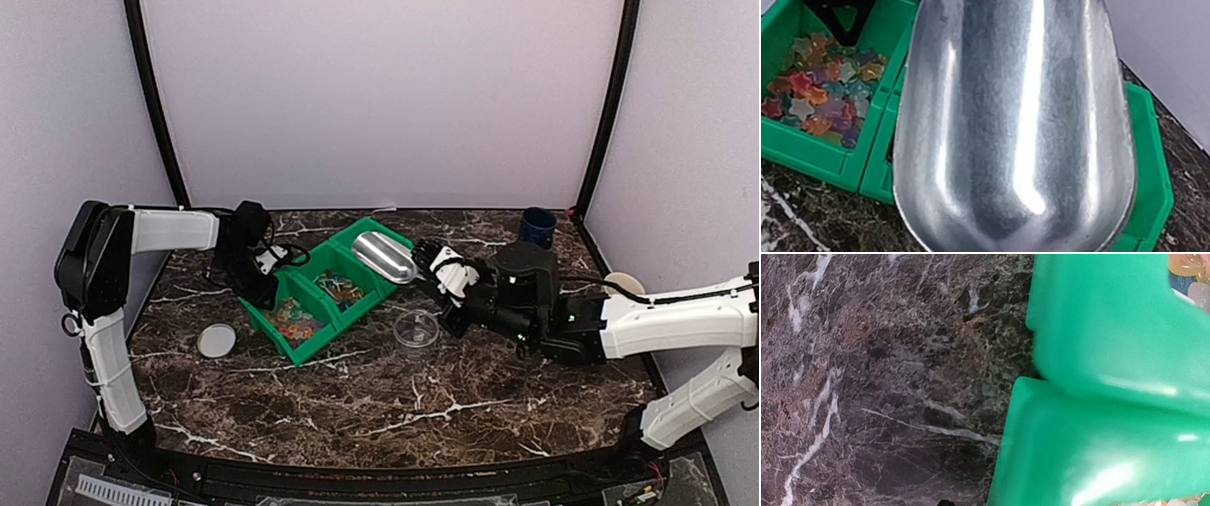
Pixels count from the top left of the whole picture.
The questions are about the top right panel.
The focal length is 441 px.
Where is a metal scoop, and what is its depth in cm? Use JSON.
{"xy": [1014, 113], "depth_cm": 10.7}
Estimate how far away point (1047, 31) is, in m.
0.119
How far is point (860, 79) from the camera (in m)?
0.388
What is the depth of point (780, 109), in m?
0.333
